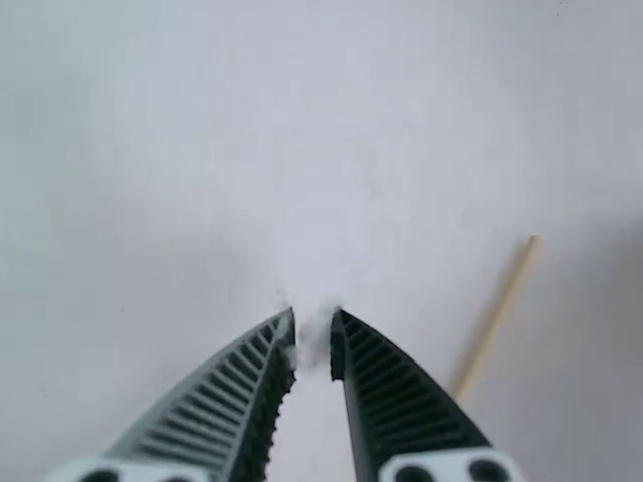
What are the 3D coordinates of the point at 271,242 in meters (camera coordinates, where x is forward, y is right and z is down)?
(0.182, -0.016, 0.003)

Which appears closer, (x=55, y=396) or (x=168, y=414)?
(x=168, y=414)

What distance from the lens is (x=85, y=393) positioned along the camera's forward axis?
0.17m

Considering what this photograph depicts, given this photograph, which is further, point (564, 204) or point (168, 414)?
point (564, 204)

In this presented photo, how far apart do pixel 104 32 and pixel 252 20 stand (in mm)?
62

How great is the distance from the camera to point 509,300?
182mm

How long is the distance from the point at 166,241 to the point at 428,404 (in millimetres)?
123

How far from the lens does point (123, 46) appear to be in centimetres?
19.1

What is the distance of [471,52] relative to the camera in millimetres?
196

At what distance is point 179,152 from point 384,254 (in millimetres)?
93

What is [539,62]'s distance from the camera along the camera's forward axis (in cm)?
19.8

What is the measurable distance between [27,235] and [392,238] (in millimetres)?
144

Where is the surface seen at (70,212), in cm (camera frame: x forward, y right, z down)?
(18.2, -9.5, -0.9)

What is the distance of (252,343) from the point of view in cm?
11.8

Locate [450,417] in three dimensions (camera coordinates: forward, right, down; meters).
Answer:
(0.091, 0.027, 0.036)

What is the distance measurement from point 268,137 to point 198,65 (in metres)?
0.04

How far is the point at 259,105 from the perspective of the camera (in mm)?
189

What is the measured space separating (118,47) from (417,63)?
12.5cm

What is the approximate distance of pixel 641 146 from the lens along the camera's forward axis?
193 millimetres

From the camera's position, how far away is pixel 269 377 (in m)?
0.11
